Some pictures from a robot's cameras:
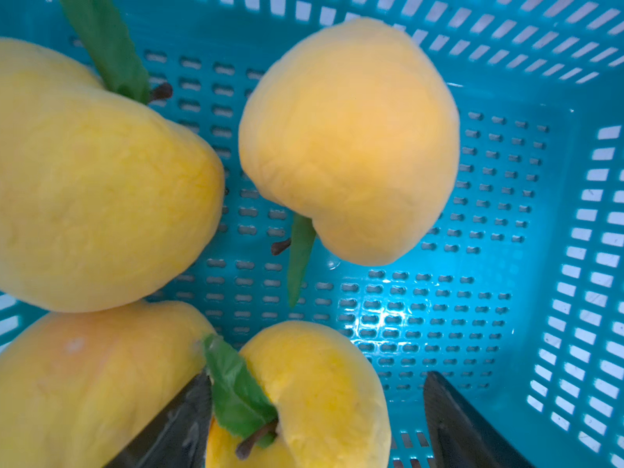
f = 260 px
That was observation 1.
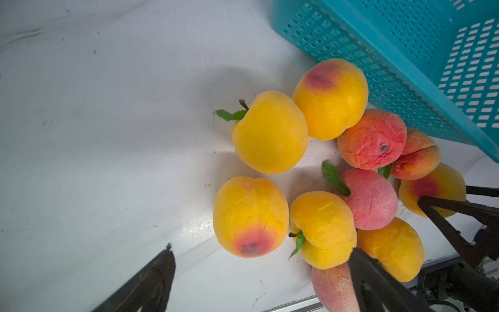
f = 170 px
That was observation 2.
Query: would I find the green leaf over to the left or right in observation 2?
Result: right
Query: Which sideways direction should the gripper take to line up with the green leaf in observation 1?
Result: left
